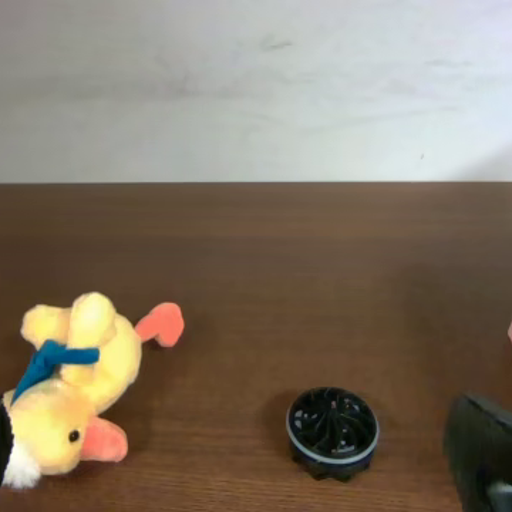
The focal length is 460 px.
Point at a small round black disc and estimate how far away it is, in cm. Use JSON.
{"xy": [333, 430], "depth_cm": 26.2}
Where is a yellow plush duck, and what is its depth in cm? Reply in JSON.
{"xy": [77, 384], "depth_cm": 26.9}
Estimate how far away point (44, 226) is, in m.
0.551
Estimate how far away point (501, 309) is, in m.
0.377
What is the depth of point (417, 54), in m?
0.524
